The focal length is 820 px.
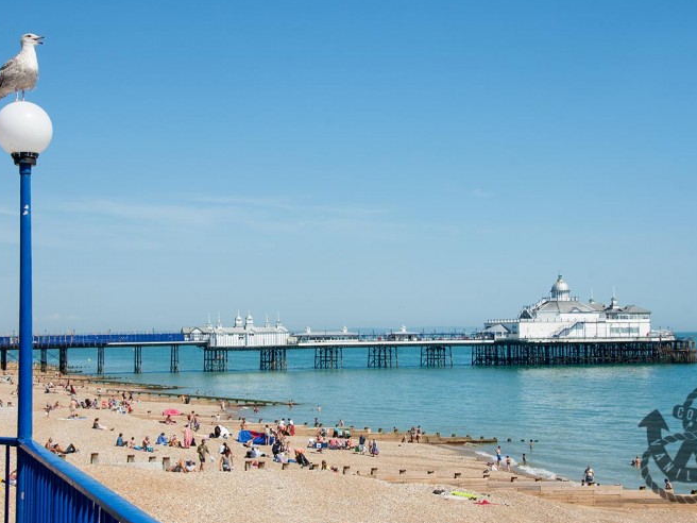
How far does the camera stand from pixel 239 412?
46.1 m

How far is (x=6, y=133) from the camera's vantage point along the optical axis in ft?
18.0

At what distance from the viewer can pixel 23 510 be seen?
4.78 metres

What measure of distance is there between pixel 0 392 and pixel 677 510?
128 feet

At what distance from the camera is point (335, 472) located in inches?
850

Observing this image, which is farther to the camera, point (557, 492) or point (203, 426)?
point (203, 426)

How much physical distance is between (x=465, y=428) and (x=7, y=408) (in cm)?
2132

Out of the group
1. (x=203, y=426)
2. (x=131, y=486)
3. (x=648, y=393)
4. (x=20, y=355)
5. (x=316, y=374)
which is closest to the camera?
(x=20, y=355)

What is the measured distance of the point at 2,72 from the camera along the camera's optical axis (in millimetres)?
6026

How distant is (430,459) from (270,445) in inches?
233

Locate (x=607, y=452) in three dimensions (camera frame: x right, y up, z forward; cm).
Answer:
(1039, -766, 3274)

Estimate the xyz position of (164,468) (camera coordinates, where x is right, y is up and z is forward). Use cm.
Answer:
(-456, -511, 2025)

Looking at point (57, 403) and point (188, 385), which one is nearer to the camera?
point (57, 403)

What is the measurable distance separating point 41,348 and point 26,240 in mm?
72290

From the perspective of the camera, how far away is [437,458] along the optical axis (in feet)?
99.2

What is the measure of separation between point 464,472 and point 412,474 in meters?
2.49

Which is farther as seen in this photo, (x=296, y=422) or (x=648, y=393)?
(x=648, y=393)

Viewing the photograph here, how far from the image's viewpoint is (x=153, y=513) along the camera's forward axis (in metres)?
14.3

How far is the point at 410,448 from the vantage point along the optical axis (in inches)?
1303

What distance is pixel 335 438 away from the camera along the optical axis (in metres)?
33.4

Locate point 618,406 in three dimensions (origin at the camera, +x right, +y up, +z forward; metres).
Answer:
(16.58, -8.90, 49.98)

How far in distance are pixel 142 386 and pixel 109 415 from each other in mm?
29016

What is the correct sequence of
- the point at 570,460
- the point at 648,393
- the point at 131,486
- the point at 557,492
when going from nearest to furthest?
1. the point at 131,486
2. the point at 557,492
3. the point at 570,460
4. the point at 648,393
